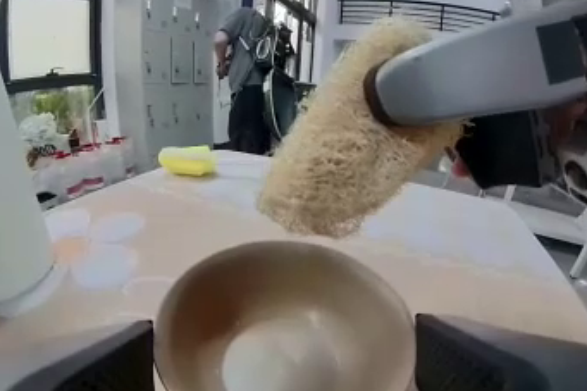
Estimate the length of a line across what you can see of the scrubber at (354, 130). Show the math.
Physical size: about 4.9 cm
Endpoints: (315, 88), (404, 184)
Size in the image = sqrt((404 - 315)^2 + (184 - 88)^2) = 131 px
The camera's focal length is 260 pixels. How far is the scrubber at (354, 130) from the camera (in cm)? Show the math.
Distance from the camera = focal length * physical size / size in the image = 260 * 4.9 / 131 = 9.7 cm
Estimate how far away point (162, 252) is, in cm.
21.7
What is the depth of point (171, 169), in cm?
39.4
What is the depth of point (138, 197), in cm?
31.8
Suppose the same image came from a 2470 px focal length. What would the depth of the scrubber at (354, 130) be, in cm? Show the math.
Distance from the camera = focal length * physical size / size in the image = 2470 * 4.9 / 131 = 92.4 cm
